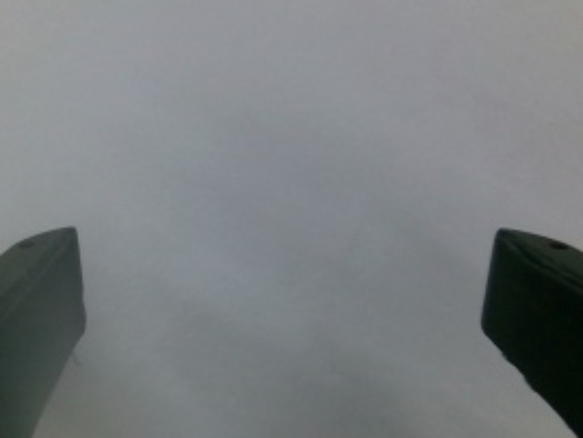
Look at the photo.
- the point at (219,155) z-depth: 6.6 inches
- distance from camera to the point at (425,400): 5.6 inches
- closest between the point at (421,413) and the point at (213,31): the point at (421,413)
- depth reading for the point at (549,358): 3.4 inches
